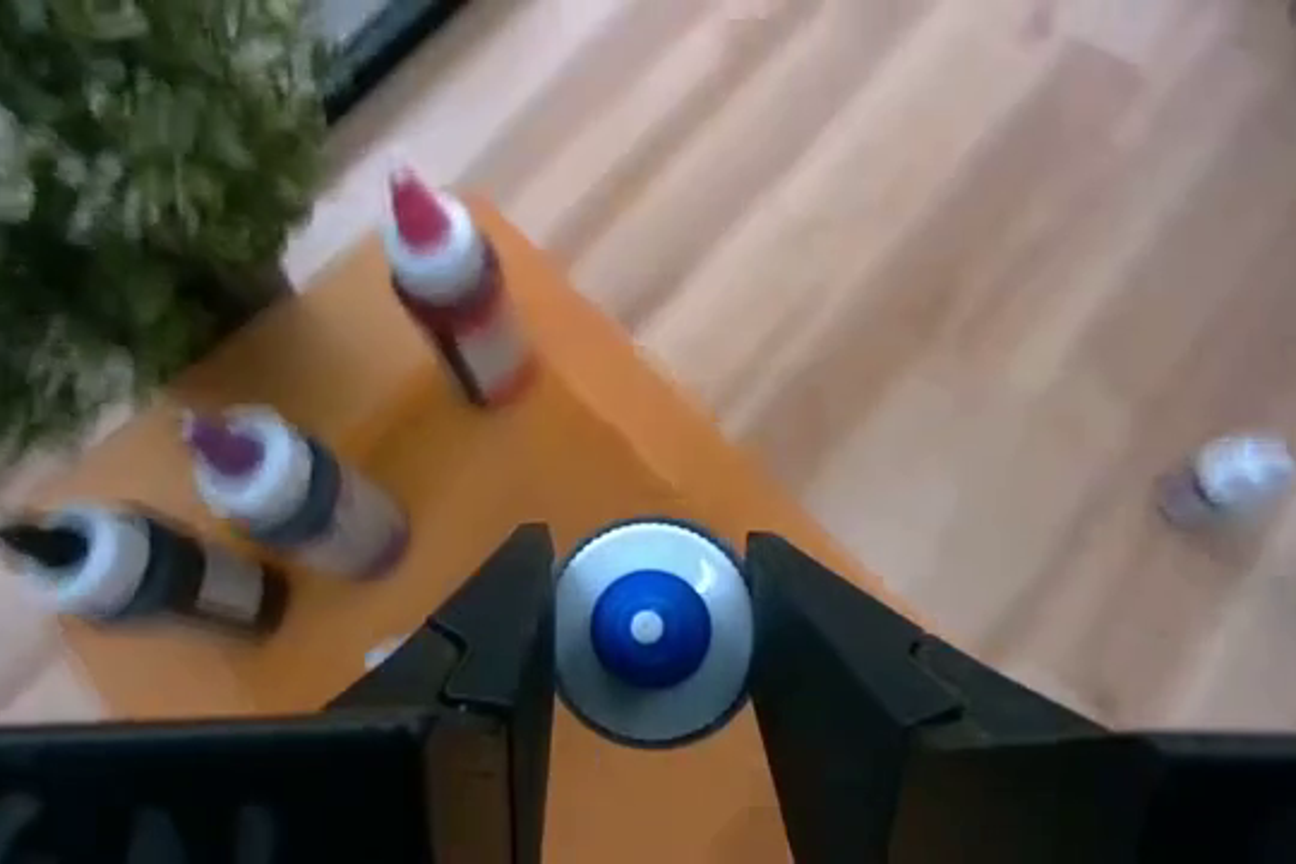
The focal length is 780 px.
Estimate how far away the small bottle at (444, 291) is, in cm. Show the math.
True size ~ 3.2 cm
Opposite edges: (411, 315), (496, 257)
Size in the image = sqrt((496 - 411)**2 + (315 - 257)**2) = 103 px
Depth = focal length * true size / size in the image = 780 * 3.2 / 103 = 24.2 cm
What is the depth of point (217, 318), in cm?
22.4
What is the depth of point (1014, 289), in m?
0.310
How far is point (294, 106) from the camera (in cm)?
19.9
